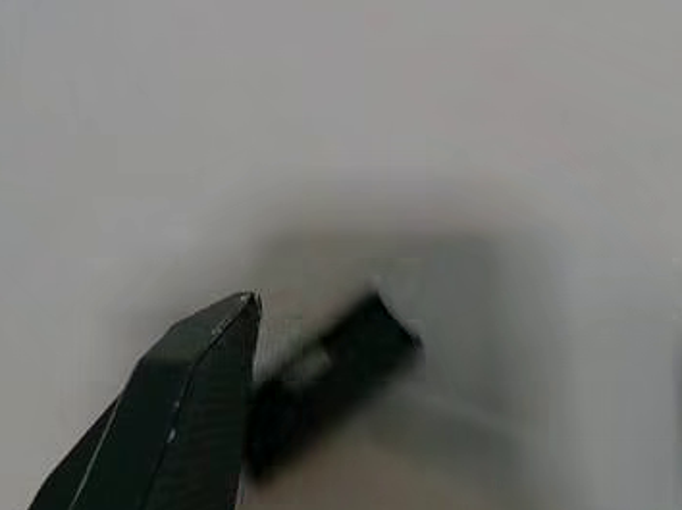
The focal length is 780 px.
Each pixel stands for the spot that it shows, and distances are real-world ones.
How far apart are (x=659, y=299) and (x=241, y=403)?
0.06 meters

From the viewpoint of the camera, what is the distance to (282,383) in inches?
4.48

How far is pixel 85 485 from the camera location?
7.3cm

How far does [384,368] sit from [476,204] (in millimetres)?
28

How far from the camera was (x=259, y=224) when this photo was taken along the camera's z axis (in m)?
0.12

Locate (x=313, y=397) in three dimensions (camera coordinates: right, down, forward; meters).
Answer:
(-0.004, 0.020, 0.111)

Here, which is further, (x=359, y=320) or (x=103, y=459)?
(x=359, y=320)

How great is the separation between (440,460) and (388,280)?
0.03 meters

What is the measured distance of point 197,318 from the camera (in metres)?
0.08

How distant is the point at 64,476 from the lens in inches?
2.91

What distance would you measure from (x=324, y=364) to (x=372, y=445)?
1.3cm

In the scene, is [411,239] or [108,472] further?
[411,239]

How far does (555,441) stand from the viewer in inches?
4.13

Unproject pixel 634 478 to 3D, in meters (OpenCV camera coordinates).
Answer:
(0.039, 0.030, 0.101)

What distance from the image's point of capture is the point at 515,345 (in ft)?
0.36

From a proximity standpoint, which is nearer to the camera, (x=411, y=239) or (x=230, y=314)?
(x=230, y=314)

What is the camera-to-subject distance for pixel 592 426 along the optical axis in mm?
104

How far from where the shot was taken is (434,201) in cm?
11.7

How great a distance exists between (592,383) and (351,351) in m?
0.03

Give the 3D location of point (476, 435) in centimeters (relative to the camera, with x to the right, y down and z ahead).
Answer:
(1.9, 2.5, 10.7)
